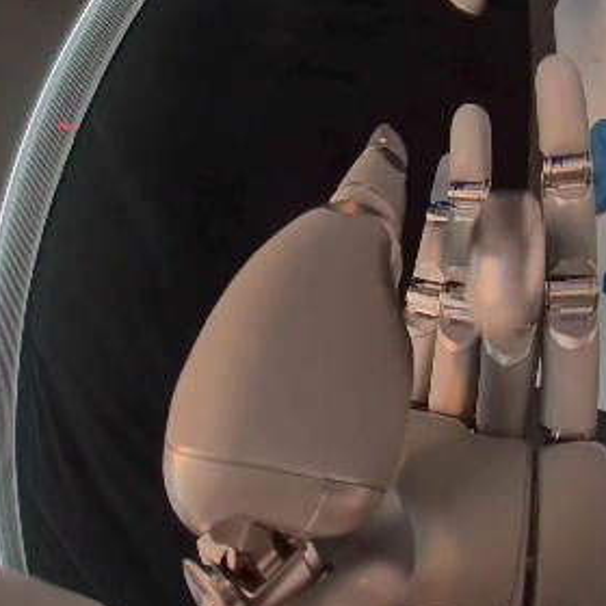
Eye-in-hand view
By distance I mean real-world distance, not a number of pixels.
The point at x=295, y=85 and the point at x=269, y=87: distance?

2.9 in.

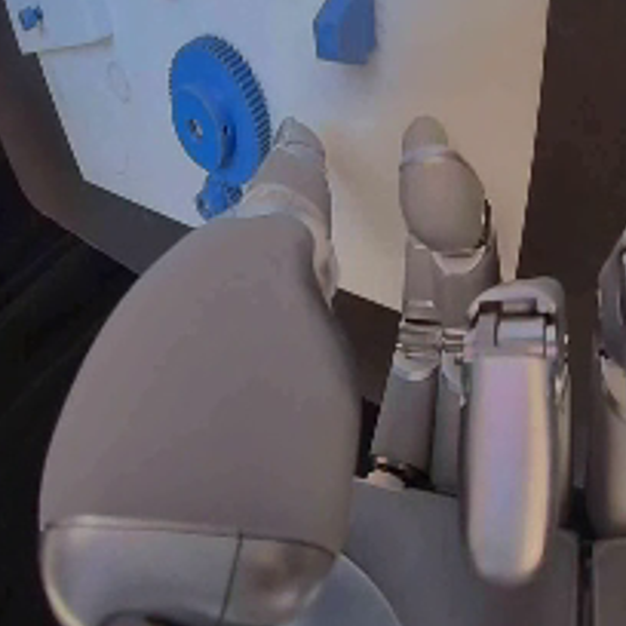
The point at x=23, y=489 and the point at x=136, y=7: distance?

24.7 in.

